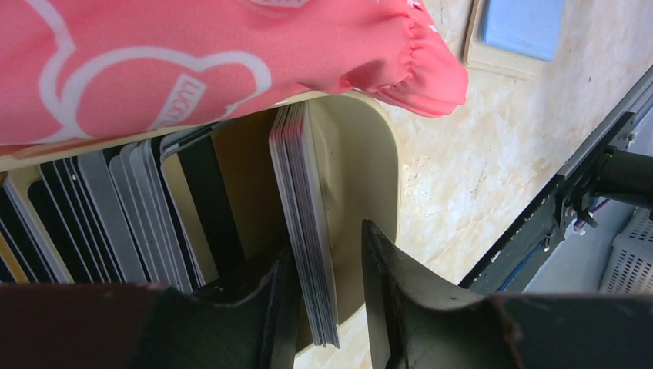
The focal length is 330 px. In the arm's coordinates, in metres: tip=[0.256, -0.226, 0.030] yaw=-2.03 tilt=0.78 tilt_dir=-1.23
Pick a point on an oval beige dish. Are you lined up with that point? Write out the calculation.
Oval beige dish: at (362, 154)
Spot straight below the gripper: (304, 209)
Error right in the picture ≈ 0.012 m
Error up in the picture ≈ 0.034 m
Picture right, in the arm's axes = (cos(yaw), sin(yaw)) = (cos(-2.03), sin(-2.03)) = (-0.443, -0.896)
Picture up, in the arm's axes = (-sin(yaw), cos(yaw)) = (0.896, -0.443)
Move = error right × picture right + error up × picture up = 0.012 × (-0.443, -0.896) + 0.034 × (0.896, -0.443) = (0.025, -0.026) m
New position = tip + move = (0.256, -0.226) + (0.025, -0.026) = (0.281, -0.252) m
Distance to move = √(0.025² + (-0.026)²) = 0.036 m
Lined up (within 0.02 m)? 0.036 ≥ 0.02, so no
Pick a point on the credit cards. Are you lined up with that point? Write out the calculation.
Credit cards: at (304, 200)
Spot straight below the gripper: (304, 209)
Error right in the picture ≈ -0.029 m
Error up in the picture ≈ 0.030 m
Picture right, in the arm's axes = (cos(yaw), sin(yaw)) = (cos(-2.03), sin(-2.03)) = (-0.443, -0.896)
Picture up, in the arm's axes = (-sin(yaw), cos(yaw)) = (0.896, -0.443)
Move = error right × picture right + error up × picture up = -0.029 × (-0.443, -0.896) + 0.030 × (0.896, -0.443) = (0.040, 0.013) m
New position = tip + move = (0.256, -0.226) + (0.040, 0.013) = (0.296, -0.213) m
Distance to move = √(0.040² + 0.013²) = 0.042 m
Lined up (within 0.02 m)? 0.042 ≥ 0.02, so no
